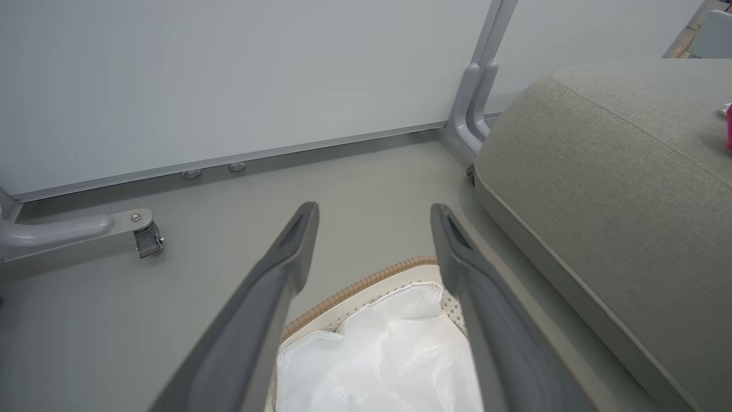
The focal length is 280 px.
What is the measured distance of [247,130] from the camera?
55.0cm

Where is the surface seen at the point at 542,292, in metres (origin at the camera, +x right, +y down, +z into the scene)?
(0.336, 0.182, 0.528)

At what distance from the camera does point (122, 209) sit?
0.543m

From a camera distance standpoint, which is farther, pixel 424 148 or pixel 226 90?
pixel 424 148

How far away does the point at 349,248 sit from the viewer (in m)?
0.546

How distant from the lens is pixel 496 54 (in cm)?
68.8

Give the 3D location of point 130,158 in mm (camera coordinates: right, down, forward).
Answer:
(-428, -70, 489)

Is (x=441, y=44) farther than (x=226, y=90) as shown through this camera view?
Yes

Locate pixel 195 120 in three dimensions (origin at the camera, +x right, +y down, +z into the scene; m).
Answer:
(-0.308, -0.138, 0.494)

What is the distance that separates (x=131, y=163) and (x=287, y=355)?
1.515ft

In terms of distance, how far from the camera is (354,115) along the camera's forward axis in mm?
632

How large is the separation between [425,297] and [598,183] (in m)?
0.284

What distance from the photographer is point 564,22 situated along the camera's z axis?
2.311 feet

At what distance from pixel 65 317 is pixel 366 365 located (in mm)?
470

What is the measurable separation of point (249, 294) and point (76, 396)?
0.511 meters

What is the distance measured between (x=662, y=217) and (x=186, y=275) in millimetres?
688

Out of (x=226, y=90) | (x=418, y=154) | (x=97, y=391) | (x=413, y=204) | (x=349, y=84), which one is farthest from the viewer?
(x=418, y=154)

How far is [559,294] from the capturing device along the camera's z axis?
526mm

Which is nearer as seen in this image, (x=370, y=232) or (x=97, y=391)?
(x=97, y=391)

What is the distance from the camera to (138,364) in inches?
14.79

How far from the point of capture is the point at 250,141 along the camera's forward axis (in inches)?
22.40

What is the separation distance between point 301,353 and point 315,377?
0.047 m

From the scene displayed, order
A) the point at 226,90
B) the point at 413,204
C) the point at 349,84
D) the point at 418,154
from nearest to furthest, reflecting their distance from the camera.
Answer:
the point at 226,90 < the point at 349,84 < the point at 413,204 < the point at 418,154
